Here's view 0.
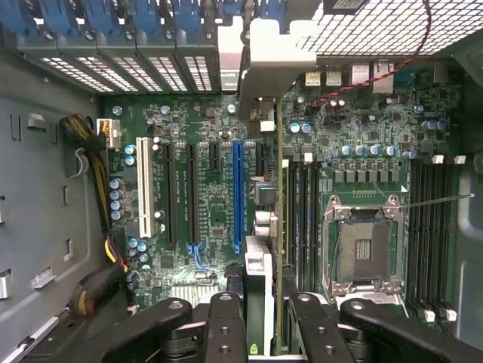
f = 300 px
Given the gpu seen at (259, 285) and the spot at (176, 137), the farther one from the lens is the spot at (176, 137).
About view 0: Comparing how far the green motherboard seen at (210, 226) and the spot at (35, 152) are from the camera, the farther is the green motherboard seen at (210, 226).
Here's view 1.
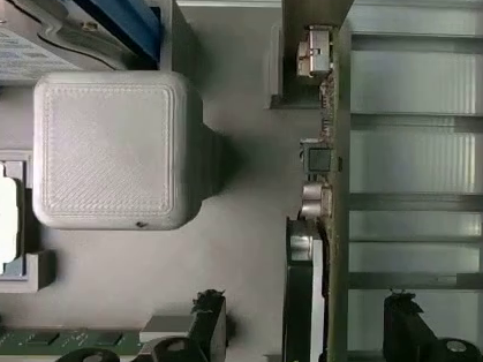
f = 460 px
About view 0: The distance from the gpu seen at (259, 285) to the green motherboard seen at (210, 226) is 0.147 meters.
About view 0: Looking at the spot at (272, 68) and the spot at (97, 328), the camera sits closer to the spot at (272, 68).
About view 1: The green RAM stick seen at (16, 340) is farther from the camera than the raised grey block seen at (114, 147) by 0.133 meters.
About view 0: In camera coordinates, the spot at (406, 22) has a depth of 0.171 meters.
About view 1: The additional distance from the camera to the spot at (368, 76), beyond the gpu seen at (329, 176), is 0.079 meters.
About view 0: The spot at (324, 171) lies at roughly 0.270 meters from the camera.
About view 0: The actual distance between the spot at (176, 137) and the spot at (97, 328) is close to 0.159 meters.
